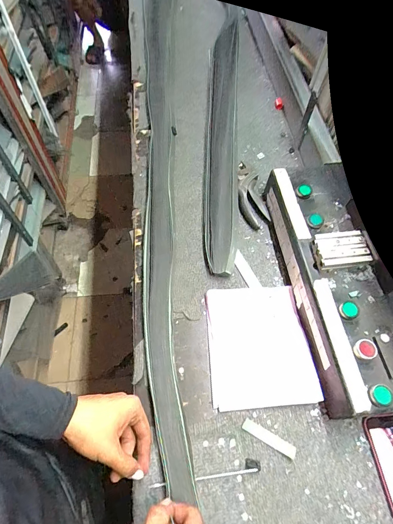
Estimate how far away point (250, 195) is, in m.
0.649
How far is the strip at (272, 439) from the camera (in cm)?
45.7
